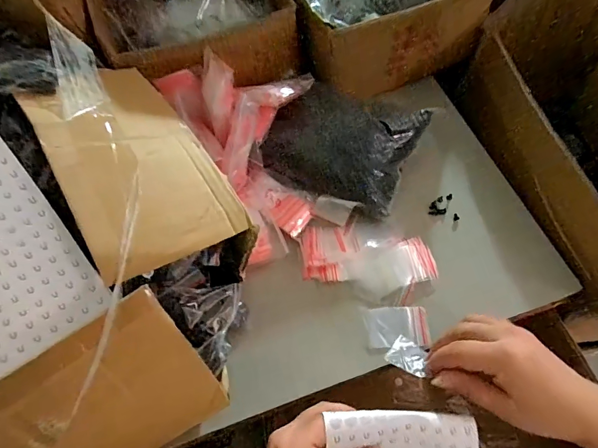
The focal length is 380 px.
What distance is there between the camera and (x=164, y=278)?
1.151 feet

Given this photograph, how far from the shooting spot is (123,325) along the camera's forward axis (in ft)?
0.935

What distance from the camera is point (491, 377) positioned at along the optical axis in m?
0.296

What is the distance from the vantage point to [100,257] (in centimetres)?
28.3

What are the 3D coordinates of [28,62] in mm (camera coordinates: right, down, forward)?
(-214, -129, 313)

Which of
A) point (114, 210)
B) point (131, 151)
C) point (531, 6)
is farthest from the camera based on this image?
point (531, 6)

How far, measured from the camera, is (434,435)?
30.0 centimetres

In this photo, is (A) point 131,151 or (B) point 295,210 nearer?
(A) point 131,151

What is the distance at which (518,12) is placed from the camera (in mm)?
573

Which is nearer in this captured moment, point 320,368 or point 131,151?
point 131,151

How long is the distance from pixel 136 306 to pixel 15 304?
0.094 m

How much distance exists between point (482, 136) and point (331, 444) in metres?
0.452

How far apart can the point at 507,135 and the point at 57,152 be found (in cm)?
50.1

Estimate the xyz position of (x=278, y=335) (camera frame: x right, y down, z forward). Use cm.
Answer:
(-2.2, 12.0, 40.9)

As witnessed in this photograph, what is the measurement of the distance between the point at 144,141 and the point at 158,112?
0.041m

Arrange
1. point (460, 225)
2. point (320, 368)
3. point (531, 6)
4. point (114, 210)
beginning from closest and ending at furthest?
point (114, 210), point (320, 368), point (460, 225), point (531, 6)

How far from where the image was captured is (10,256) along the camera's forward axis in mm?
305

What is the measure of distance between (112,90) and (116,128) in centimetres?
5.4

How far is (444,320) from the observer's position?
1.248 feet

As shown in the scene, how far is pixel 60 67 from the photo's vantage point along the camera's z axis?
0.323m

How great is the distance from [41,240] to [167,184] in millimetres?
103

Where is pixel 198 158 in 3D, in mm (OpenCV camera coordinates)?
(-92, -60, 354)

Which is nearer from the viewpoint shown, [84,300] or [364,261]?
[84,300]
